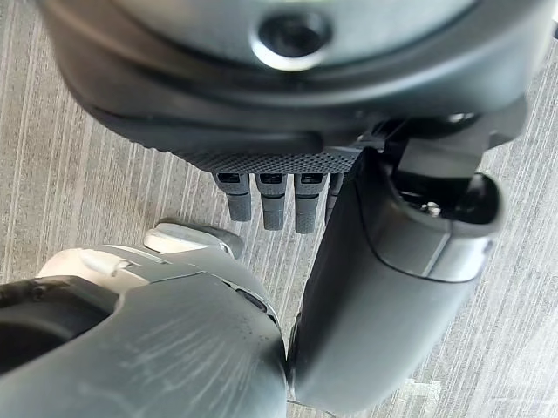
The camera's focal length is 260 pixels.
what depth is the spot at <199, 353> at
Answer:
~4.2 in
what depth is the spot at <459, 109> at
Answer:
~1.9 in
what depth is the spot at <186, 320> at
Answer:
~4.7 in
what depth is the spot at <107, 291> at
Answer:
~5.1 in
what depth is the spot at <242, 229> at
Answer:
~22.5 in
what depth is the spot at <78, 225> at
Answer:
~21.3 in
